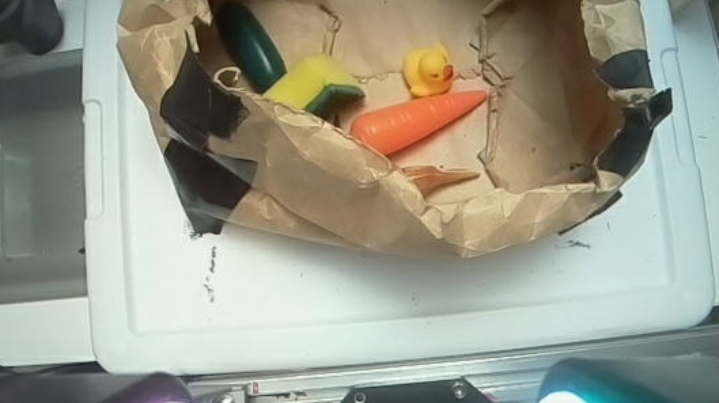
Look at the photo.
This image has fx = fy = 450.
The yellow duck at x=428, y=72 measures 31 millimetres across.
